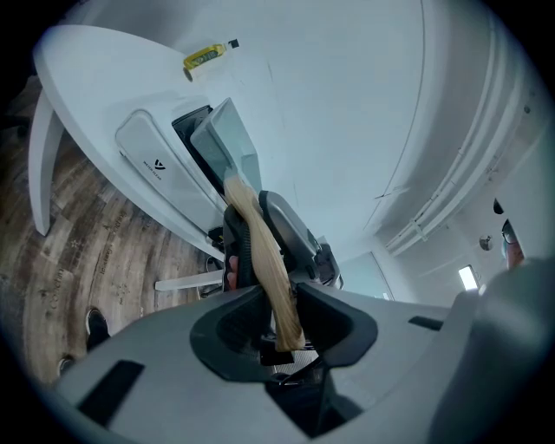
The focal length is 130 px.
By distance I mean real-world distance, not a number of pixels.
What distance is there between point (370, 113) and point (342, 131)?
0.787 ft

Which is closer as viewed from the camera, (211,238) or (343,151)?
(211,238)

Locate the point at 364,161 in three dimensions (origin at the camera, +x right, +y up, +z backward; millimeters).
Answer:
(712, 494, -912)

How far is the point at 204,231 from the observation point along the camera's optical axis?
239 mm

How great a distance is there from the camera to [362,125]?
66.2 cm

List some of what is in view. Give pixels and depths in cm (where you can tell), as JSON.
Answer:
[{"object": "pan", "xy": [228, 143]}, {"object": "stove", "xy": [156, 159]}, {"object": "small yellow bottle", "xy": [205, 56]}, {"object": "wooden handle", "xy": [265, 259], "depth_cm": 9.4}]

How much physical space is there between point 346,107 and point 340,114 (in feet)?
0.177

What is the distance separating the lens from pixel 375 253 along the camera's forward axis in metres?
2.221

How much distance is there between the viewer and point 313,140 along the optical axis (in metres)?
0.716

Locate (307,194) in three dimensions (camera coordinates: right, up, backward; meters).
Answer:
(0.248, 0.229, -1.087)

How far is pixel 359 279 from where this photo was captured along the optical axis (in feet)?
6.921

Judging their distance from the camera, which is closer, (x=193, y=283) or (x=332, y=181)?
(x=193, y=283)

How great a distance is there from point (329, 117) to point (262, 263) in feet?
2.857

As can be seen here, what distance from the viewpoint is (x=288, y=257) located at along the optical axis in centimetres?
13.0

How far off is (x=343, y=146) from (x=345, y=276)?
2.284 metres

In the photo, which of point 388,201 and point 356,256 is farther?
point 356,256

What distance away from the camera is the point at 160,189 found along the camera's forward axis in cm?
13.8

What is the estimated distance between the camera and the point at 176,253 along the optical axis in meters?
0.921
